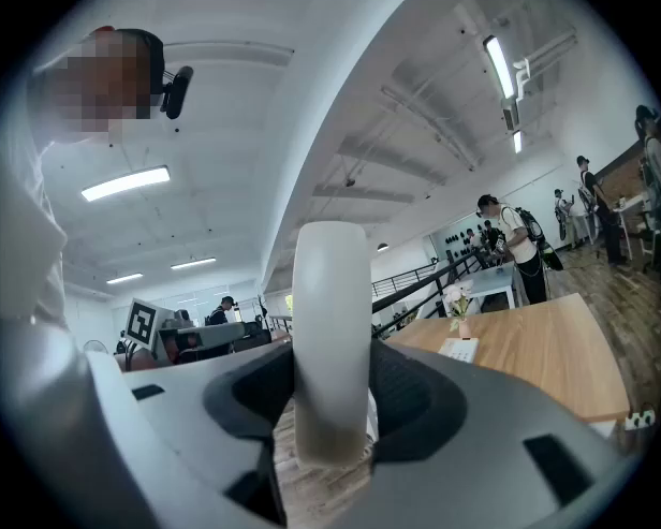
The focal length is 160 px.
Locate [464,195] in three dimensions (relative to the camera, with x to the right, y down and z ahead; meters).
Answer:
(4.741, -2.454, 4.511)

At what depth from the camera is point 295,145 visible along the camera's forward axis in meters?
1.236

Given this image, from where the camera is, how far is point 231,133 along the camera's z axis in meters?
1.834

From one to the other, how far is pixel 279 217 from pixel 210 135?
1.785m

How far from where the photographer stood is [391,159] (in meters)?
3.299

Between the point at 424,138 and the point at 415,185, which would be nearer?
the point at 424,138

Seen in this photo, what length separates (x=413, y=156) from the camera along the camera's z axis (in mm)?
3303

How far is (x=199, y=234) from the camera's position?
3.828 m

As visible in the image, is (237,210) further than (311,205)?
No

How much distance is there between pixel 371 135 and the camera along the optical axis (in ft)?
8.281

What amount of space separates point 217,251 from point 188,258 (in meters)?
1.032

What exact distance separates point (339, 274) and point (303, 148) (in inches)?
52.79

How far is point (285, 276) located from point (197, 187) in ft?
17.535

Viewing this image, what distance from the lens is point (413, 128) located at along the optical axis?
2403 mm

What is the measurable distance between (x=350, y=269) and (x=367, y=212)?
21.670 ft

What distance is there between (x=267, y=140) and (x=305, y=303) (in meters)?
3.112

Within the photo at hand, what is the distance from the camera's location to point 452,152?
316.6 centimetres

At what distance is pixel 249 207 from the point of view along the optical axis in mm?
3693

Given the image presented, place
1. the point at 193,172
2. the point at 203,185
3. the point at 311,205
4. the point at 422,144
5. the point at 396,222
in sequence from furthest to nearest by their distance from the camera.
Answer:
the point at 396,222 > the point at 311,205 > the point at 422,144 > the point at 203,185 > the point at 193,172

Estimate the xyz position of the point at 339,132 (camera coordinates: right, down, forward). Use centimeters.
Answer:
(5.8, -87.4, 89.5)

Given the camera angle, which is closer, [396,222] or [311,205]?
[311,205]

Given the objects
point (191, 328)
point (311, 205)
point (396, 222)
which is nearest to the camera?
point (191, 328)

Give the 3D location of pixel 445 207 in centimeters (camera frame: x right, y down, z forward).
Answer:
(440.0, -218.3, 521.3)
